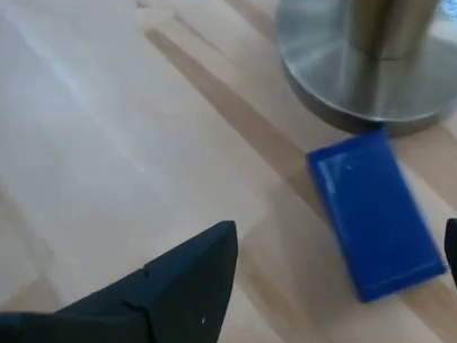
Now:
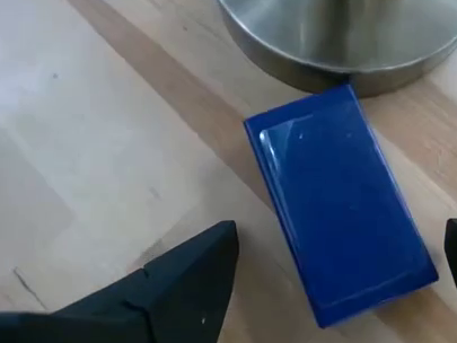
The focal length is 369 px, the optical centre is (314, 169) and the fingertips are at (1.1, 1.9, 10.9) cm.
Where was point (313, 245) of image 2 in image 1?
[358, 245]
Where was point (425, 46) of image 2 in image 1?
[440, 101]
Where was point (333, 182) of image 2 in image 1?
[371, 200]
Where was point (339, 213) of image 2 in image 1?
[375, 222]
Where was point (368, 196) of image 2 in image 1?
[396, 211]
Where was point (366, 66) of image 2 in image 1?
[395, 116]
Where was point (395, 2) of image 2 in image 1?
[416, 70]
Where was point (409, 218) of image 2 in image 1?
[425, 226]
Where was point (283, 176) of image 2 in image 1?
[336, 195]
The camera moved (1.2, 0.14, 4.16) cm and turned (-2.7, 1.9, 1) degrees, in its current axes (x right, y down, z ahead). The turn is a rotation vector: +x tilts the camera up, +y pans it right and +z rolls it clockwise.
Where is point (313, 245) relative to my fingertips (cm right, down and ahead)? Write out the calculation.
Match in image 1: (358, 245)
Lens distortion: small
Corrected for the turn = (358, 245) rotated by (2.7, -1.9, -1) degrees = (346, 226)
Disparity in x = 346 - 313 = 33 px
Pixels from centre = 346 - 314 = 32 px
Depth = (focal length · move right - pixels from centre · move ahead) / disparity = (369 · 1.2 - 32 · 4.16) / 33 = (442.8 - 133.12) / 33 = 309.68 / 33 = 9.4 cm
Right of the camera = (x - centre x) · depth / focal length = (313 - 314) · 9.4 / 369 = 0.0 cm
Down from the camera = (y - centre y) · depth / focal length = (245 - 169) · 9.4 / 369 = 1.9 cm
Offset = (right, down, depth) - fingertips = (0.0, 1.9, 9.4) - (1.1, 1.9, 10.9) = (-1.1, 0.0, -1.5) cm
Would the fingertips close on that exact spot? yes
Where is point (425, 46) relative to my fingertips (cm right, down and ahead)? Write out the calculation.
Match in image 1: (440, 101)
Lens distortion: small
Corrected for the turn = (440, 101) rotated by (2.7, -1.9, -1) degrees = (426, 82)
Disparity in y = 82 - 46 = 36 px
Pixels from centre = 82 - 169 = -87 px
Depth = (focal length · move down - pixels from centre · move ahead) / disparity = (369 · 0.14 - (-87) · 4.16) / 36 = (51.66 - (-361.92)) / 36 = 413.58 / 36 = 11.5 cm
Right of the camera = (x - centre x) · depth / focal length = (425 - 314) · 11.5 / 369 = 3.5 cm
Down from the camera = (y - centre y) · depth / focal length = (46 - 169) · 11.5 / 369 = -3.8 cm
Offset = (right, down, depth) - fingertips = (3.5, -3.8, 11.5) - (1.1, 1.9, 10.9) = (2.4, -5.7, 0.6) cm
Would the fingertips close on that exact spot? no
